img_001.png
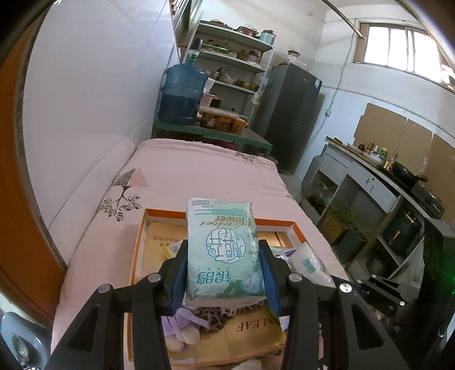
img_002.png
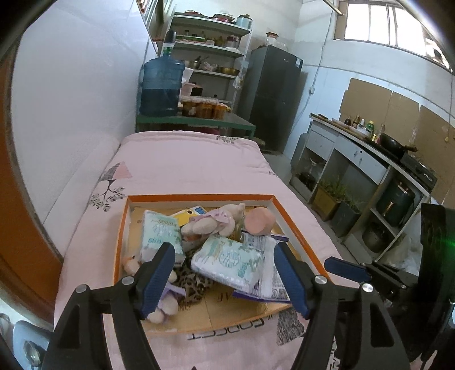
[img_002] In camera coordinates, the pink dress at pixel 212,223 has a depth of 0.211 metres.
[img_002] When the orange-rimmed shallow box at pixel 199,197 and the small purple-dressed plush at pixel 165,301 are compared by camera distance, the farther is the orange-rimmed shallow box.
